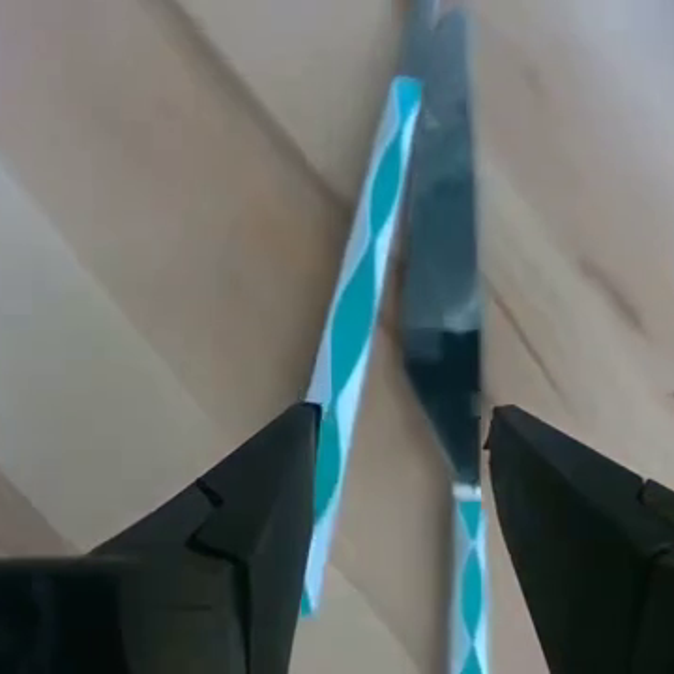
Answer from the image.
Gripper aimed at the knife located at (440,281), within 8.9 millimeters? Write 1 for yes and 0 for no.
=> 0
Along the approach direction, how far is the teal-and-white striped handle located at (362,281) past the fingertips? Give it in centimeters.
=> 3.6 centimeters
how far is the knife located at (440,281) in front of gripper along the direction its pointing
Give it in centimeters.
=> 4.0 centimeters
